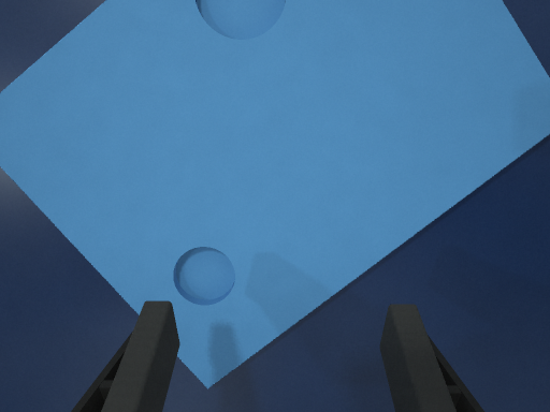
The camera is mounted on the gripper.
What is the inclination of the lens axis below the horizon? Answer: 79 deg
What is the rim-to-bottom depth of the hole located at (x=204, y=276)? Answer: 0.005 m
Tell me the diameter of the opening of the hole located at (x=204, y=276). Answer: 0.025 m
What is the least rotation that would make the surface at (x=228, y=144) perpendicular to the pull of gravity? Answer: 0 deg
